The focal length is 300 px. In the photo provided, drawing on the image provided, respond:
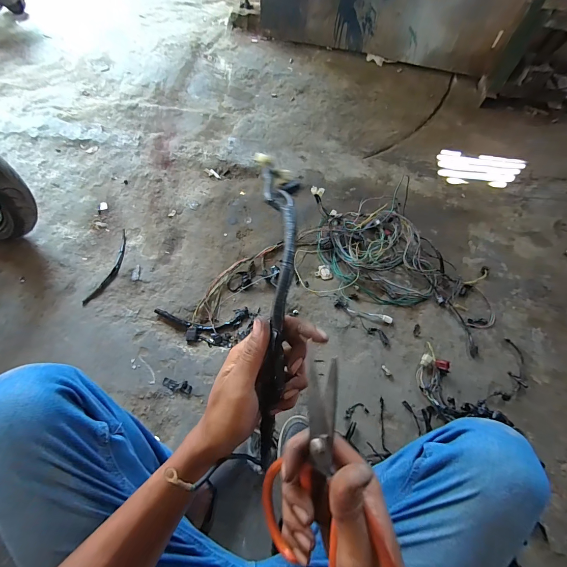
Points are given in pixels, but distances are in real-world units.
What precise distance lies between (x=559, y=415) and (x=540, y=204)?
0.75 meters

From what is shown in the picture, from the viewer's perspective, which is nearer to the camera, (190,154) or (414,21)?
(190,154)

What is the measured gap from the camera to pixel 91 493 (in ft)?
1.11

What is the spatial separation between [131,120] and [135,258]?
0.73 m

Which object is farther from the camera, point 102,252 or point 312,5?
point 312,5

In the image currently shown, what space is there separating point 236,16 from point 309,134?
82.5 centimetres

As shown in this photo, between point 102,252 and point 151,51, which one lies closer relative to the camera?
point 102,252

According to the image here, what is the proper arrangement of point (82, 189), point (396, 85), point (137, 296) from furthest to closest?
point (396, 85) → point (82, 189) → point (137, 296)

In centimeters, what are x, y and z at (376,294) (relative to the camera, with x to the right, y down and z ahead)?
(28.8, 3.5, 93.6)

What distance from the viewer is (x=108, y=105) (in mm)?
1350

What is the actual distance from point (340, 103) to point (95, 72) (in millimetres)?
1179

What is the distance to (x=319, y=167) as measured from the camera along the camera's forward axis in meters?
1.17

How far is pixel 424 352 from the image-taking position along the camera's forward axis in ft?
2.76

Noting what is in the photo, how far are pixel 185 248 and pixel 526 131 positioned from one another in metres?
1.49

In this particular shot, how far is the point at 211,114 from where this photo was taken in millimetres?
1333

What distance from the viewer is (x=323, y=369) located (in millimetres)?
817

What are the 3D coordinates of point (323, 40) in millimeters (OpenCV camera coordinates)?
(197, -1185, 1472)

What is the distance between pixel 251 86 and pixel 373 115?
58.5cm

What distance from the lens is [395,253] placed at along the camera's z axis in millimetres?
986

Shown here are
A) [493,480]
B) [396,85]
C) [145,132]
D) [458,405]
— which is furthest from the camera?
[396,85]

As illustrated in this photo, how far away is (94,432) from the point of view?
352mm

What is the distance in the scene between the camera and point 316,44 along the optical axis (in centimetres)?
149.1

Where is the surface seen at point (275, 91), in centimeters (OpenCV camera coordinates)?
(-3.9, -88.8, 139.9)
